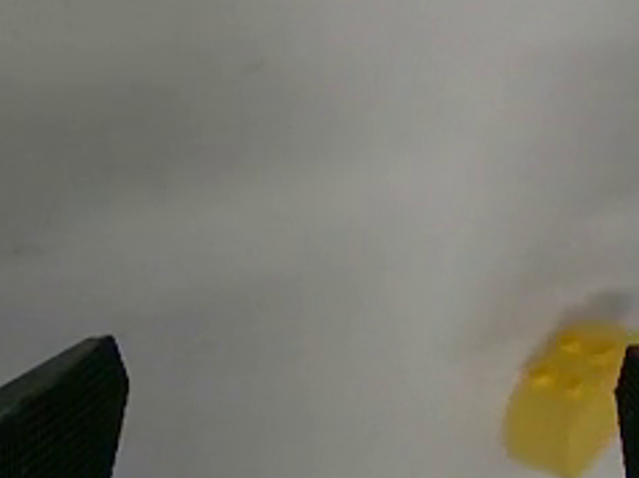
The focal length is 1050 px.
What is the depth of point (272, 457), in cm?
30.5
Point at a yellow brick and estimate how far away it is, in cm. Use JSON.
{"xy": [562, 422], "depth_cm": 34.6}
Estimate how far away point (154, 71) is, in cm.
26.7
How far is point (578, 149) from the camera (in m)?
0.370
